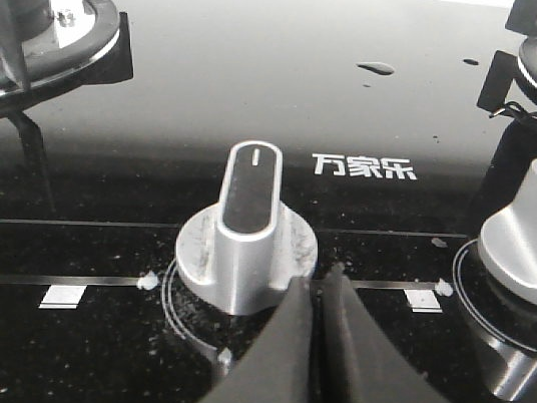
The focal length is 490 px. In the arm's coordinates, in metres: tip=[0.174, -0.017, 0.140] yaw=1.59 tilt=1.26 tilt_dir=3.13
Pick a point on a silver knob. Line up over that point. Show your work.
Silver knob: pixel (242, 227)
Going straight down, the gripper lands at: (301, 385)
Gap right in the picture ≈ -0.021 m
Gap up in the picture ≈ 0.018 m
Picture right, in the arm's axes = (cos(yaw), sin(yaw)) = (cos(1.59), sin(1.59)) = (-0.019, 1.000)
Picture up, in the arm's axes = (-sin(yaw), cos(yaw)) = (-1.000, -0.019)
Move = gap right * picture right + gap up * picture up = -0.021 * (-0.019, 1.000) + 0.018 * (-1.000, -0.019) = (-0.018, -0.021) m
Goal = tip + move = (0.174, -0.017) + (-0.018, -0.021) = (0.156, -0.038) m
Distance to move = sqrt((-0.018)^2 + (-0.021)^2) = 0.028 m
Lined up before moving (within 0.02 m)? 0.028 >= 0.02, so no
